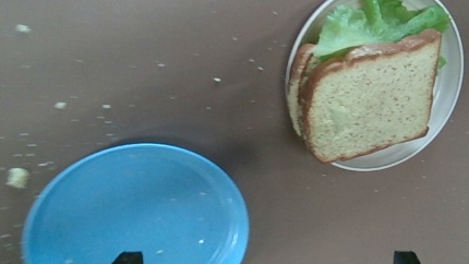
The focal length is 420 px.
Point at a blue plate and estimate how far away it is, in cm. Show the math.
Location: (156, 200)
Endpoints: (35, 203), (241, 261)
Apparent size = sqrt((241 - 35)**2 + (261 - 203)**2) = 214 px
Real size ~ 19.8 cm
Distance from the camera = focal length * real size / apparent size = 420 * 19.8 / 214 = 38.9 cm
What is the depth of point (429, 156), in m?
0.50
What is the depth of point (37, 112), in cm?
36.0
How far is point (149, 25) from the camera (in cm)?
36.9
